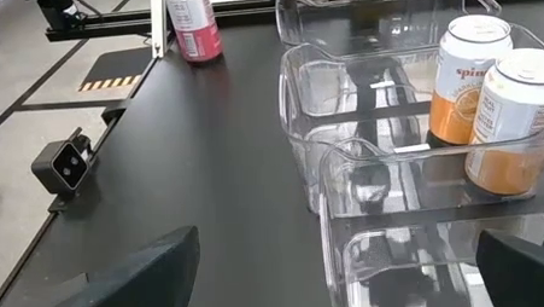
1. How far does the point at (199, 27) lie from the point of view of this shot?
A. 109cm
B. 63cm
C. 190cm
B.
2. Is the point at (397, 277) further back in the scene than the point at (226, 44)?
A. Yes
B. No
B.
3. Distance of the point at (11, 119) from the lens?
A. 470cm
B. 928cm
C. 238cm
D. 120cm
C.
